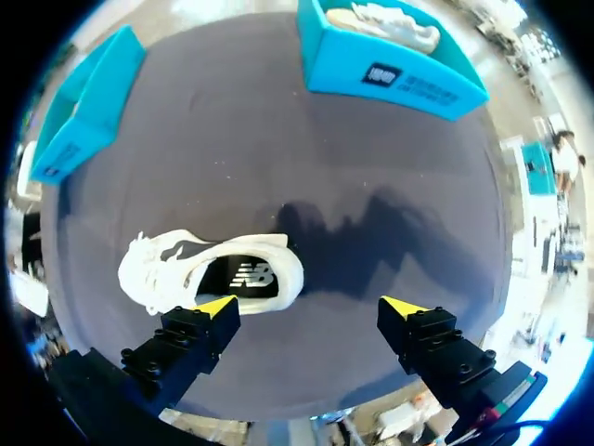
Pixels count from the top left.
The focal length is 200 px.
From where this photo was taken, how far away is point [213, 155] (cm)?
25.5 centimeters
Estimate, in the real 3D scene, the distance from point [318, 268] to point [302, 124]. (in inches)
8.8 inches
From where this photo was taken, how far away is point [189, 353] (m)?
0.054 meters
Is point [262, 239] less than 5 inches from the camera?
no
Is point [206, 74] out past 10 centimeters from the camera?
yes
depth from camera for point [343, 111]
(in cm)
28.6 centimeters
